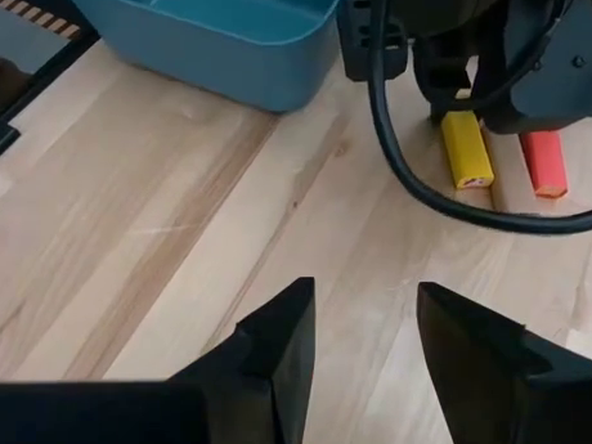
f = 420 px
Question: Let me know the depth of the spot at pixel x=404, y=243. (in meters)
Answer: 0.273m

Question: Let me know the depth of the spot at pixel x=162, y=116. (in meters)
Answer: 0.329m

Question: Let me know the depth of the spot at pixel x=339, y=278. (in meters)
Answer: 0.264m

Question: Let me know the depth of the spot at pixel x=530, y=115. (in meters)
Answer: 0.169m

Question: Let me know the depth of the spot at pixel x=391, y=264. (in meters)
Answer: 0.267m

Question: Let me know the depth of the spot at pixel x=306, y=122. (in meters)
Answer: 0.321m

